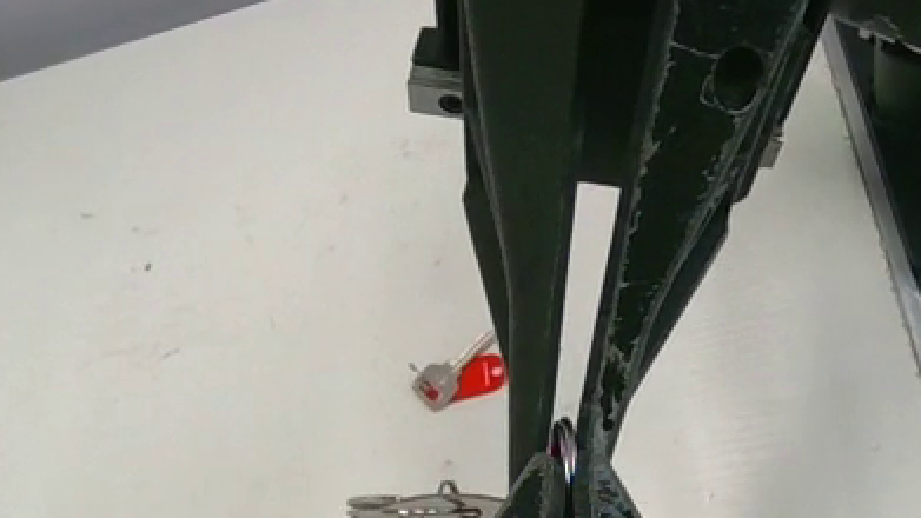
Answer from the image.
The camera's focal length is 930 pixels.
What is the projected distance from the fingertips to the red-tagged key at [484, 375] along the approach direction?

around 9.0 inches

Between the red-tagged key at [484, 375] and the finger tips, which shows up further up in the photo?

the red-tagged key at [484, 375]

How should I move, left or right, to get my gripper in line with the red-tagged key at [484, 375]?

left

